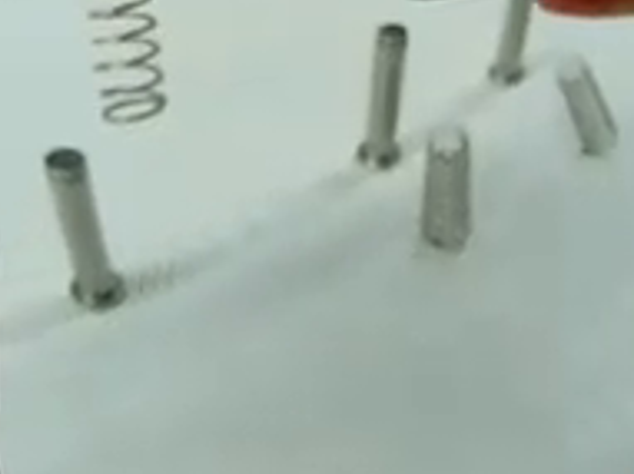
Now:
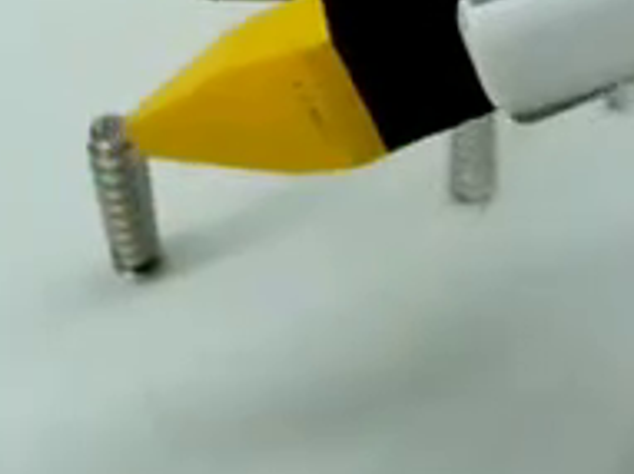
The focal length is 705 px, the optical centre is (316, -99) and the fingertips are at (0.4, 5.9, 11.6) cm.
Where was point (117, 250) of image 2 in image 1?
[77, 279]
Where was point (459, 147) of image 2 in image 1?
[433, 193]
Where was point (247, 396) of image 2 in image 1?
[206, 421]
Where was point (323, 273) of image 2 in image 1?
[287, 302]
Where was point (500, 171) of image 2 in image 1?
[474, 217]
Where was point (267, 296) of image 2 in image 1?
[228, 327]
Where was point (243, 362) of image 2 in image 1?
[203, 390]
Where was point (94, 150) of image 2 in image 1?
[53, 181]
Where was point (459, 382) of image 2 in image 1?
[424, 414]
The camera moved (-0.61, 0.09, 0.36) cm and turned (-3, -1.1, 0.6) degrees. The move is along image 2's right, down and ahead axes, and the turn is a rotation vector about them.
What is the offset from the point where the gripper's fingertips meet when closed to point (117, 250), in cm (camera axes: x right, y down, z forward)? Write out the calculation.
Match in image 1: (77, 279)
Lens distortion: too large to triangulate
Depth by eye ≈ 18.4 cm
Right of the camera ≈ -5.9 cm
Down from the camera ≈ 10.3 cm
From the fingertips = (right, down, depth) - fingertips = (-5.9, 10.3, 18.4) - (0.4, 5.9, 11.6) = (-6.3, 4.4, 6.8) cm
Between the fingers? no
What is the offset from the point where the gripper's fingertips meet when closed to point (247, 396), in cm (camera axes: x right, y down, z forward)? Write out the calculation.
Match in image 1: (206, 421)
Lens distortion: too large to triangulate
Depth by eye ≈ 15.1 cm
Right of the camera ≈ -1.8 cm
Down from the camera ≈ 13.0 cm
From the fingertips = (right, down, depth) - fingertips = (-1.8, 13.0, 15.1) - (0.4, 5.9, 11.6) = (-2.2, 7.1, 3.5) cm
Between the fingers? no
